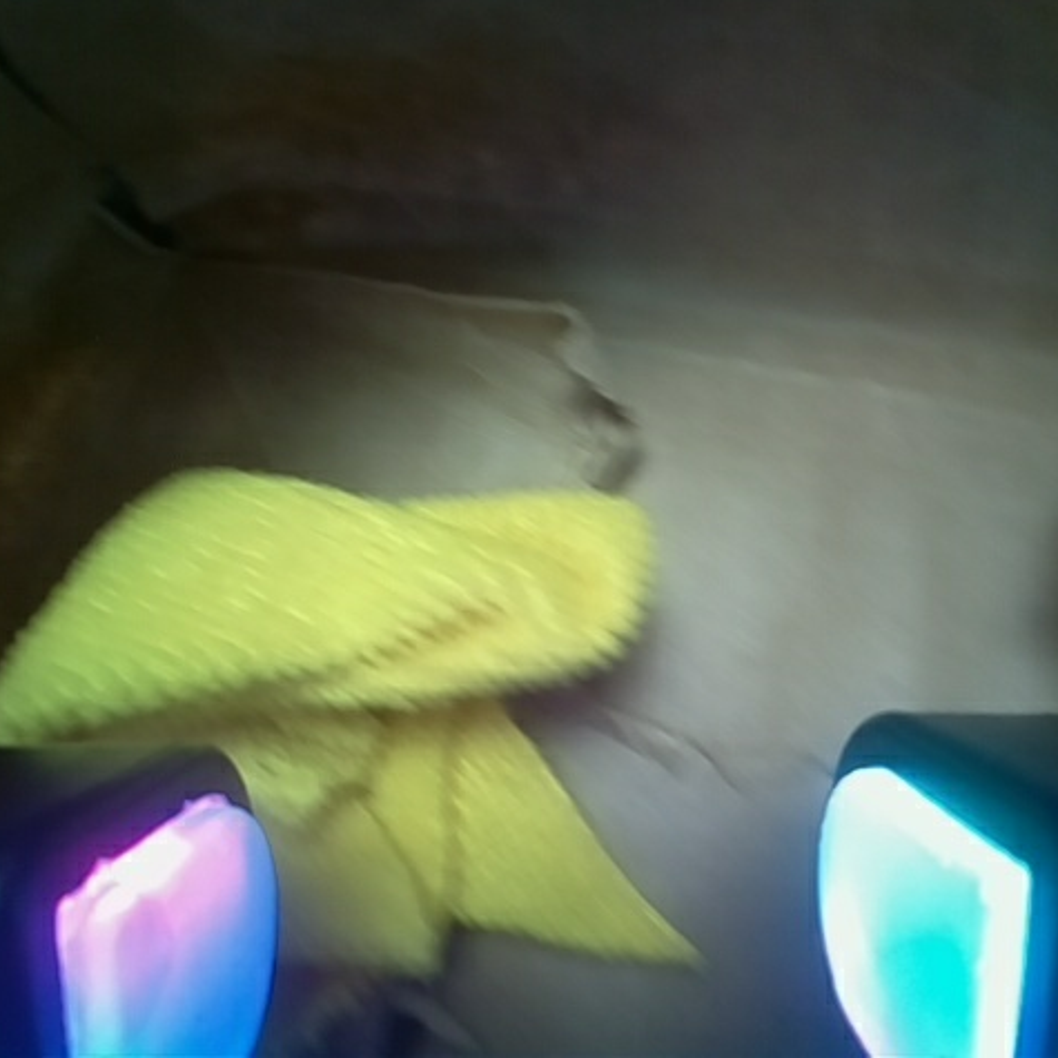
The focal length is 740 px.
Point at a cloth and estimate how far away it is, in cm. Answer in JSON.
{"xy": [335, 635], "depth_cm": 7.8}
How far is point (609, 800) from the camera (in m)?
0.10
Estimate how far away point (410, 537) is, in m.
0.08
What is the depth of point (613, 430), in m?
0.12
